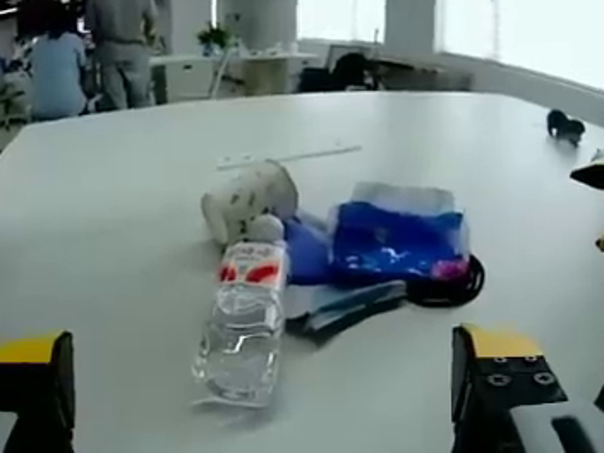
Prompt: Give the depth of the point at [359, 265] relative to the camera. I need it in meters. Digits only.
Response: 0.322

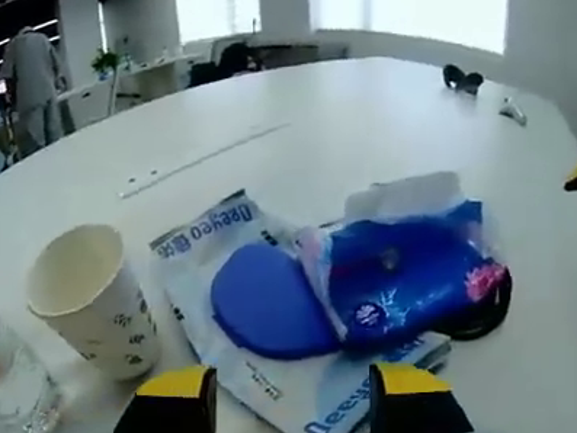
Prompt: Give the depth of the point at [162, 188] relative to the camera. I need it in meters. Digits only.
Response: 0.365

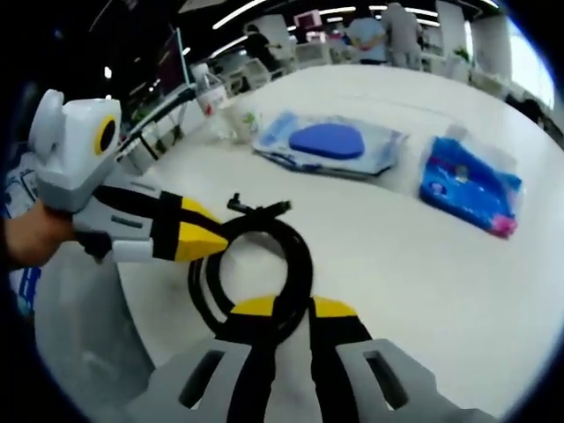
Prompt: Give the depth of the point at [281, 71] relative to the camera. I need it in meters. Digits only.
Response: 2.395

